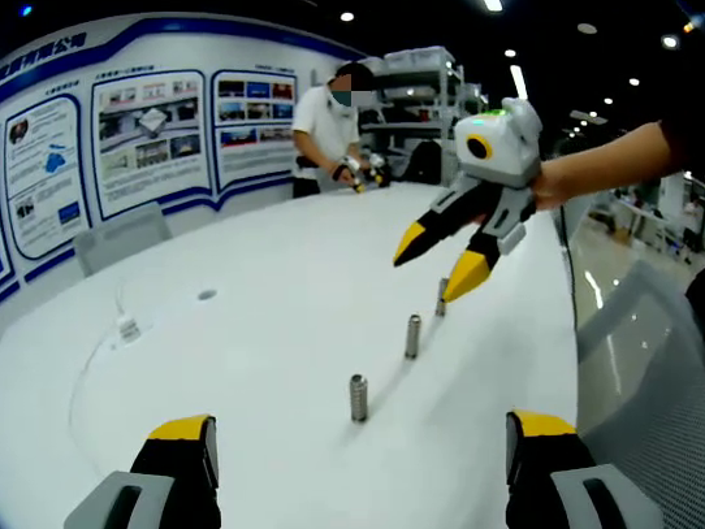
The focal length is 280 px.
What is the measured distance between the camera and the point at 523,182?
0.688ft

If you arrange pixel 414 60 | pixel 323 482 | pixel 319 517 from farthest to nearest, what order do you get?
pixel 414 60 > pixel 323 482 > pixel 319 517

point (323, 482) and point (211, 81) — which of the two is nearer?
point (323, 482)

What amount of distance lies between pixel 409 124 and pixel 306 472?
8.063 ft

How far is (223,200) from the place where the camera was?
84.93 inches

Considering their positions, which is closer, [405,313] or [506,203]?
[506,203]

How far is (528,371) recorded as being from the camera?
0.869ft

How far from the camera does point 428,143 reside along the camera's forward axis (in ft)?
7.27

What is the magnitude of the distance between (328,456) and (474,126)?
1.044ft

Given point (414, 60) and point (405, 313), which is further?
point (414, 60)

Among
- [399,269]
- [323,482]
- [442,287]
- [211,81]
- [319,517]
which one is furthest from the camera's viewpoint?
[211,81]

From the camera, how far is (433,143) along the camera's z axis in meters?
2.20

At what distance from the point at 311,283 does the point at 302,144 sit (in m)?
1.04

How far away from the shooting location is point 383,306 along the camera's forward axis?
41.5cm

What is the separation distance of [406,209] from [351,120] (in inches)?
31.92

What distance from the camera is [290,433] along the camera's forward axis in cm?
21.7

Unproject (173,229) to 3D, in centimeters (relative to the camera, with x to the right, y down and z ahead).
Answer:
(-141.0, -30.7, 184.3)

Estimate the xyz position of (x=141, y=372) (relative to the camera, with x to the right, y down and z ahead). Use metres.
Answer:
(-0.291, 0.139, 0.274)

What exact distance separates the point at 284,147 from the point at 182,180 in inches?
42.57

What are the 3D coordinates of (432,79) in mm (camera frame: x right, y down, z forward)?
(770, -1847, 2203)

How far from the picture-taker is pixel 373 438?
21.2 cm

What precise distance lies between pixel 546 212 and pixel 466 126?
4.107 feet

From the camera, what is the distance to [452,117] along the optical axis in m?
2.17
